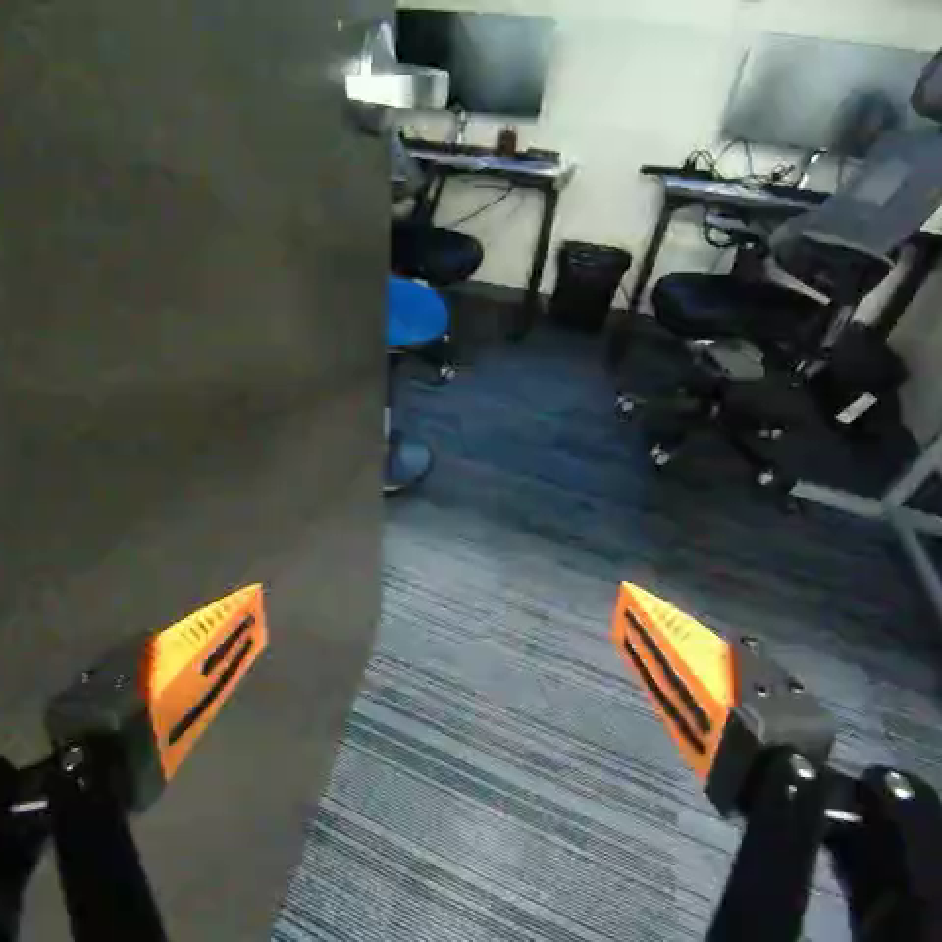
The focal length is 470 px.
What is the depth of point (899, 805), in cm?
9.3
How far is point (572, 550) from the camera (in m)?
1.357
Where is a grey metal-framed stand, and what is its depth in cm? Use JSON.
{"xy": [931, 577], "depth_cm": 124.1}
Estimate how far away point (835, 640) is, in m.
1.188
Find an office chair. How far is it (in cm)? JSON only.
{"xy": [805, 273], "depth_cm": 144.7}
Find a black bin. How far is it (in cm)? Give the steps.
Position in the image: (587, 285)
Edge pixels: (557, 282), (615, 292)
Apparent span = √((615 - 557)² + (292 - 282)²) = 59 px
Real span ≈ 31.2 cm
Depth = focal length · real span / apparent span = 470 · 31.2 / 59 = 248.5 cm
